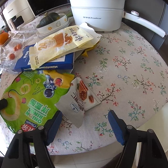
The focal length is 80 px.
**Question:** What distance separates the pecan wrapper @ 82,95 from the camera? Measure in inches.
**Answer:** Roughly 6.6 inches.

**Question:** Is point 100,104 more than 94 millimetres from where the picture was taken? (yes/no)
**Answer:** Yes.

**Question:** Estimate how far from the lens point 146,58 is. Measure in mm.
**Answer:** Roughly 203 millimetres.

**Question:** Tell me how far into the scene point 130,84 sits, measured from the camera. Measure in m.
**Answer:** Roughly 0.176 metres.

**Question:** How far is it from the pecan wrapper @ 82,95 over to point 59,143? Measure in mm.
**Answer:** Roughly 126 millimetres.

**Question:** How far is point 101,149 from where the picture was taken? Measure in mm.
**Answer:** Roughly 193 millimetres.

